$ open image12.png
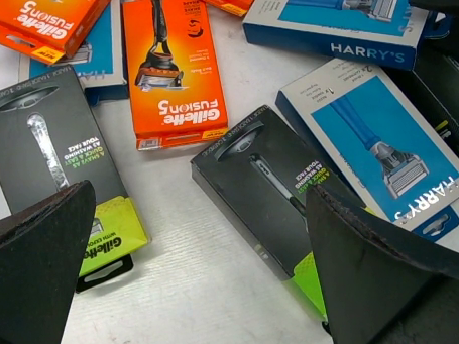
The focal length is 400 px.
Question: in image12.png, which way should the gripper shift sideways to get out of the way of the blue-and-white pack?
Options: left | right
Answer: left

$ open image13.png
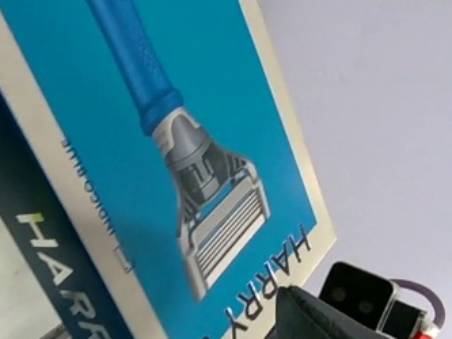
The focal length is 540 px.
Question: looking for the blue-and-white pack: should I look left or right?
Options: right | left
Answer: left

